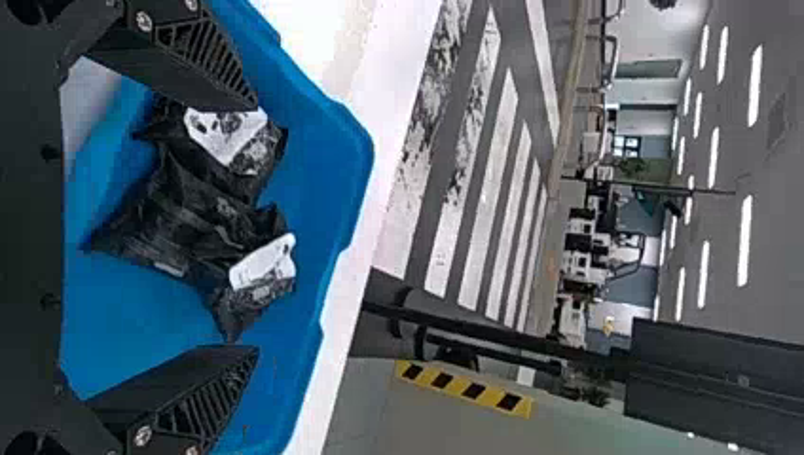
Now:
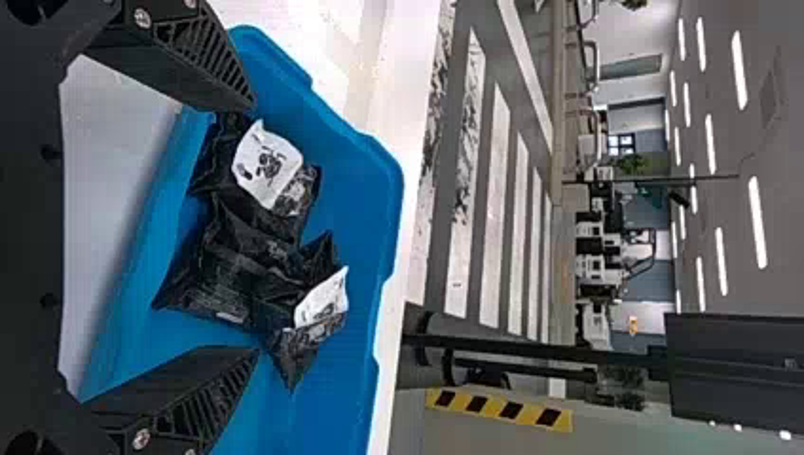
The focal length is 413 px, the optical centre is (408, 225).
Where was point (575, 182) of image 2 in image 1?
[574, 178]
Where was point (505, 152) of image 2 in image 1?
[507, 139]
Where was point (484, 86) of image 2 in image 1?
[496, 68]
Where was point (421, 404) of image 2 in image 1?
[389, 374]
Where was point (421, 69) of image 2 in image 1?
[421, 40]
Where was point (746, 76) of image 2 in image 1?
[759, 95]
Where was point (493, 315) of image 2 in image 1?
[473, 298]
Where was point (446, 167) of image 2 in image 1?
[444, 146]
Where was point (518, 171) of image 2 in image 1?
[518, 159]
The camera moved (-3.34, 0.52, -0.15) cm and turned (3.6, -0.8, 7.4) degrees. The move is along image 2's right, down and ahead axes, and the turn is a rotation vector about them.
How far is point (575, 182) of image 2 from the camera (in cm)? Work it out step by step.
Match in image 1: (574, 178)
Lens distortion: small
Without the rotation = (574, 178) rotated by (-3.6, 0.8, -7.4) degrees = (574, 183)
Shift in x = 574 − 575 = -1 px, too small to triangulate
Depth by eye ≈ 699.4 cm
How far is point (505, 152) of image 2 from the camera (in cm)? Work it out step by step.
Match in image 1: (507, 139)
Lens distortion: small
Without the rotation = (507, 139) rotated by (-3.6, 0.8, -7.4) degrees = (502, 153)
Shift in x = 502 − 505 = -3 px, too small to triangulate
Depth by eye ≈ 416.2 cm
